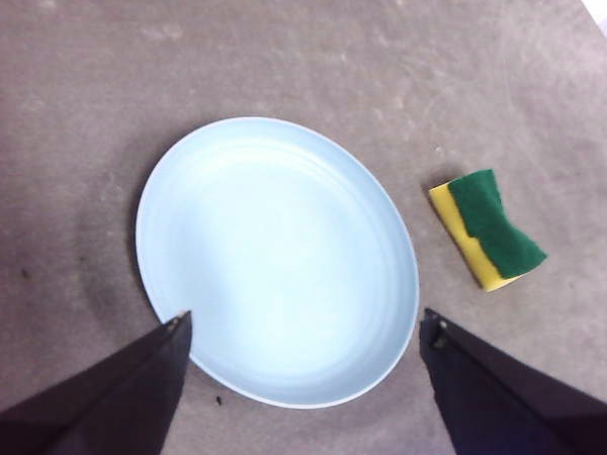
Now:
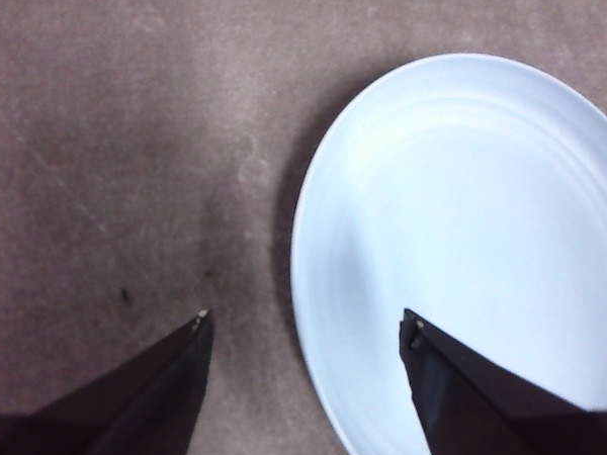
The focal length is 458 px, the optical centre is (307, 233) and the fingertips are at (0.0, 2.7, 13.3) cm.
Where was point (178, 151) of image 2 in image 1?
[57, 183]
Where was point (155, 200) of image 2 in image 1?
[42, 214]
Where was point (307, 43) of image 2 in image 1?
[146, 113]
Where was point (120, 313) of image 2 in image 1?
[22, 284]
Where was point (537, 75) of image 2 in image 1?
[309, 132]
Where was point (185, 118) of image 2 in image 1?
[62, 163]
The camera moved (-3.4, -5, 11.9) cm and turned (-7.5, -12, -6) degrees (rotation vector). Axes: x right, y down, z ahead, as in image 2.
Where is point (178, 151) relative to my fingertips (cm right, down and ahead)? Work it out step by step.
In image 1: (57, 183)
Lens distortion: small
Corrected for the turn = (57, 183) rotated by (7.5, 12, 6) degrees = (175, 108)
Shift in y = 108 - 151 = -43 px
Pixels from centre = 108 - 233 = -125 px
Depth = (focal length * move down - pixels from centre * move ahead) / shift = (458 * (-5) - (-125) * 11.9) / (-43) = (-2290 - (-1487.5)) / (-43) = -802.5 / (-43) = 18.7 cm
Right of the camera = (x - centre x) * depth / focal length = (178 - 307) * 18.7 / 458 = -5.3 cm
Down from the camera = (y - centre y) * depth / focal length = (151 - 233) * 18.7 / 458 = -3.3 cm
Offset = (right, down, depth) - fingertips = (-5.3, -3.3, 18.7) - (0.0, 2.7, 13.3) = (-5.3, -6.0, 5.4) cm
Would closing now pinch that exact spot? no
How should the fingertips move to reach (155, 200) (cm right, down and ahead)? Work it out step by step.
In image 1: (42, 214)
Lens distortion: small
Corrected for the turn = (42, 214) rotated by (7.5, 12, 6) degrees = (160, 137)
Shift in y = 137 - 200 = -63 px
Pixels from centre = 137 - 233 = -96 px
Depth = (focal length * move down - pixels from centre * move ahead) / shift = (458 * (-5) - (-96) * 11.9) / (-63) = (-2290 - (-1142.4)) / (-63) = -1147.6 / (-63) = 18.2 cm
Right of the camera = (x - centre x) * depth / focal length = (155 - 307) * 18.2 / 458 = -6.0 cm
Down from the camera = (y - centre y) * depth / focal length = (200 - 233) * 18.2 / 458 = -1.3 cm
Offset = (right, down, depth) - fingertips = (-6.0, -1.3, 18.2) - (0.0, 2.7, 13.3) = (-6.0, -4.0, 4.9) cm
Would closing now pinch that exact spot? no
